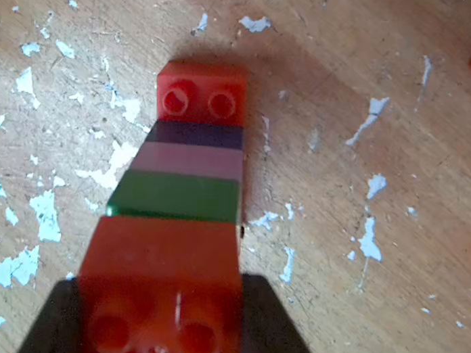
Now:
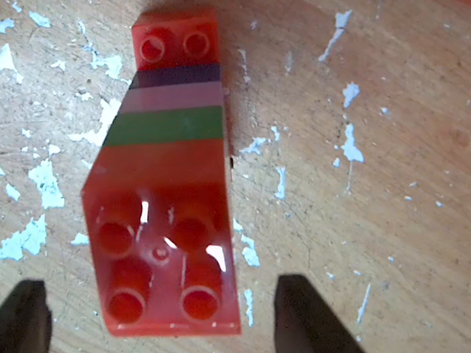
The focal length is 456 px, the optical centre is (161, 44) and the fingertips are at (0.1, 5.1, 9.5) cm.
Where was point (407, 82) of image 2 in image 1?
[440, 185]
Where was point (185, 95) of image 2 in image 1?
[203, 159]
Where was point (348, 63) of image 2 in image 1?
[378, 152]
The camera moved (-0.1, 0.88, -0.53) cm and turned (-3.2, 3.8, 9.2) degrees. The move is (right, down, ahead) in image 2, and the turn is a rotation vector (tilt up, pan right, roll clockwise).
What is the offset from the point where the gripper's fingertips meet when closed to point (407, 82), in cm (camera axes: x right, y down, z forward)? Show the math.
Match in image 1: (440, 185)
Lens distortion: small, but non-square pixels can throw off triangulation
Depth ~ 18.1 cm
Right of the camera = (x - centre x) * depth / focal length = (407 - 161) * 18.1 / 456 = 9.8 cm
Down from the camera = (y - centre y) * depth / focal length = (82 - 44) * 18.1 / 456 = 1.5 cm
Offset = (right, down, depth) - fingertips = (9.8, 1.5, 18.1) - (0.1, 5.1, 9.5) = (9.7, -3.6, 8.6) cm
Between the fingers? no
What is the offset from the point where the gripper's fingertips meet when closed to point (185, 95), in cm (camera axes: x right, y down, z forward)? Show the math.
Match in image 1: (203, 159)
Lens distortion: small
With the camera's turn undone = (203, 159) rotated by (3.2, -3.8, -9.2) degrees = (188, 126)
Parallax in y = 126 - 95 = 31 px
Pixels from centre = 126 - 44 = 82 px
Depth = (focal length * move down - pixels from centre * move ahead) / parallax = (456 * 0.88 - 82 * (-0.53)) / 31 = (401.28 - (-43.46)) / 31 = 444.74 / 31 = 14.3 cm
Right of the camera = (x - centre x) * depth / focal length = (185 - 161) * 14.3 / 456 = 0.8 cm
Down from the camera = (y - centre y) * depth / focal length = (95 - 44) * 14.3 / 456 = 1.6 cm
Offset = (right, down, depth) - fingertips = (0.8, 1.6, 14.3) - (0.1, 5.1, 9.5) = (0.7, -3.5, 4.8) cm
Between the fingers? no
